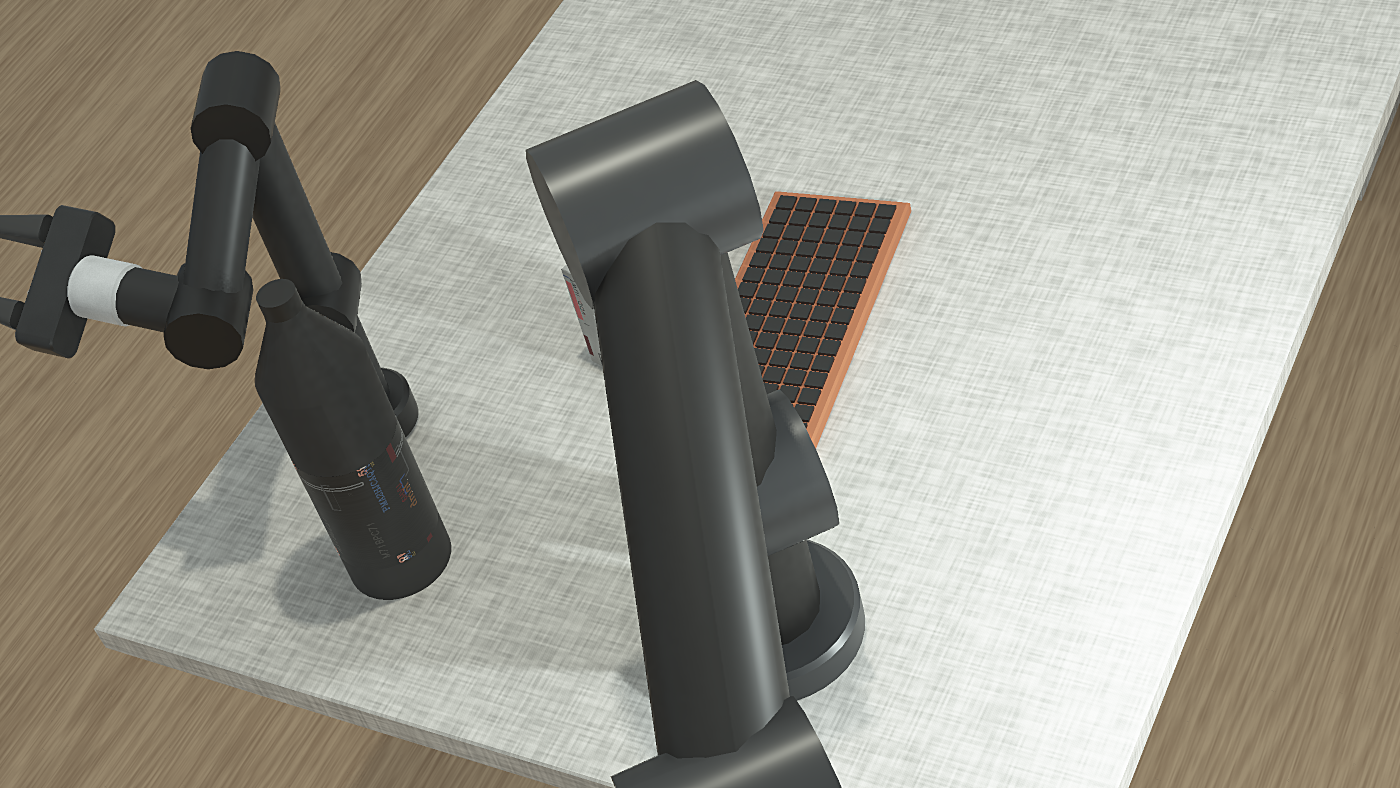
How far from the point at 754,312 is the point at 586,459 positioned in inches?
7.86

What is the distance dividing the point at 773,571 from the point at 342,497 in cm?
35.6

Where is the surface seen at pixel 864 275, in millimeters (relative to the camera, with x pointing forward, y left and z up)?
(1949, -144, 104)

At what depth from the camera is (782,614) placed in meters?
1.65

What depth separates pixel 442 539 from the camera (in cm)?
182.8

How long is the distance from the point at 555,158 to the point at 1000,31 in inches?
35.79

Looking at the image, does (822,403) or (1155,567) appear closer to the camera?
(1155,567)

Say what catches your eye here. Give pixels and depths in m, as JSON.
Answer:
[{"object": "keyboard", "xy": [815, 292], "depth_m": 1.947}]

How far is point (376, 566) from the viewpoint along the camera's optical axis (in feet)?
5.88

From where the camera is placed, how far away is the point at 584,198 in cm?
135.5

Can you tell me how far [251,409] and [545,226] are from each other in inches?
49.77

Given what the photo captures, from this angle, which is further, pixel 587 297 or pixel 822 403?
pixel 822 403

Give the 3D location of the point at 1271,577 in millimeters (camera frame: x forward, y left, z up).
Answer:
(2685, -688, -221)

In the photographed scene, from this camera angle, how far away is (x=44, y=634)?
3.03 meters

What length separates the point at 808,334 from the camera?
1.91m

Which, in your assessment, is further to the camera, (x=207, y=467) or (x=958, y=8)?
(x=207, y=467)

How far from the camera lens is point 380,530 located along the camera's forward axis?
176.4cm

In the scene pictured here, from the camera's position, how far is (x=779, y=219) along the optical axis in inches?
79.59
